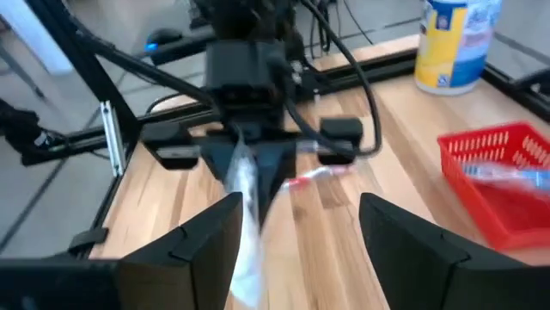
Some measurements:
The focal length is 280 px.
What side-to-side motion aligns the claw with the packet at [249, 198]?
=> left 28 mm
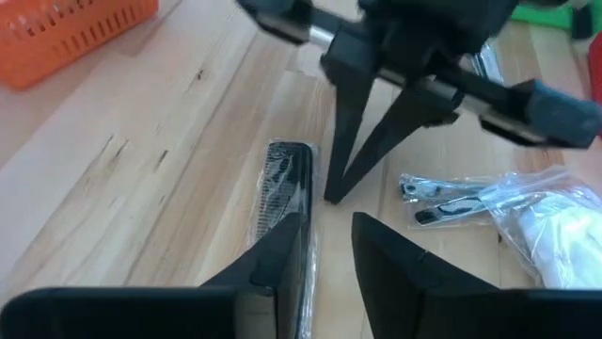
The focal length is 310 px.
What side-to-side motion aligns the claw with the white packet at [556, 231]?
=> right 132 mm
